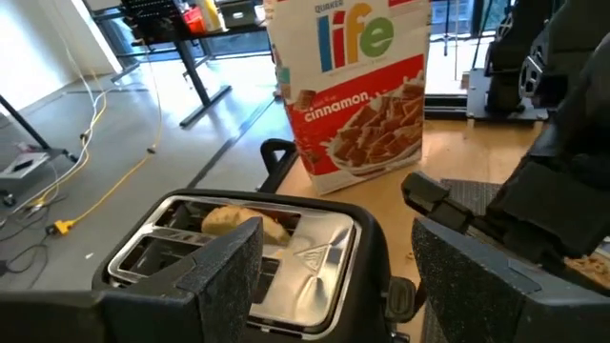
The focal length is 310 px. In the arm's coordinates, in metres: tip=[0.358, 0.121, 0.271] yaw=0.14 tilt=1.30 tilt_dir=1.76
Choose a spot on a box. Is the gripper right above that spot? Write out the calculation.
Box: pixel (350, 43)
Spot straight below the gripper: below the picture
Error right in the picture: about 0.041 m
Error up in the picture: about 0.340 m
Picture right, in the arm's axes = (cos(yaw), sin(yaw)) = (cos(0.14), sin(0.14)) = (0.990, 0.140)
Picture up, in the arm's axes = (-sin(yaw), cos(yaw)) = (-0.140, 0.990)
Move = error right * picture right + error up * picture up = 0.041 * (0.990, 0.140) + 0.340 * (-0.140, 0.990) = (-0.007, 0.342) m
New position = tip + move = (0.358, 0.121) + (-0.007, 0.342) = (0.351, 0.463) m
Length of the move = sqrt((-0.007)^2 + 0.342^2) = 0.342 m
Lined up (within 0.02 m)? 0.342 >= 0.02, so no
